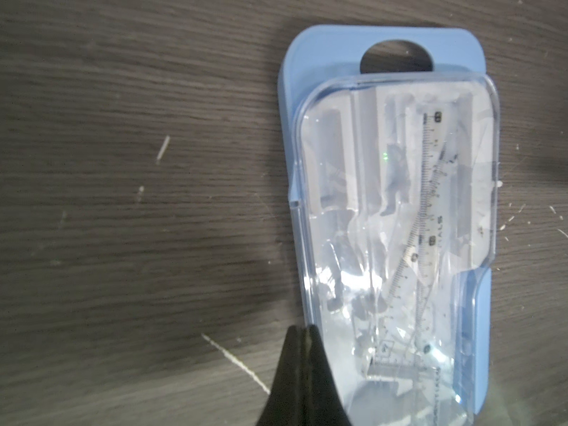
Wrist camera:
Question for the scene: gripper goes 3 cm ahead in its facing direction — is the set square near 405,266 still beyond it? no
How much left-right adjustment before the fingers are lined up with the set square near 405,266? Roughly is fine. From here, 5 cm to the right.
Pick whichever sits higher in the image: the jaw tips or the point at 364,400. The jaw tips are higher in the image.
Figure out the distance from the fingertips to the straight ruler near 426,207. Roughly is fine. My estimate: 8 cm.
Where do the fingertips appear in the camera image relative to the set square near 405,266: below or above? In the camera image, the fingertips are below the set square near 405,266.
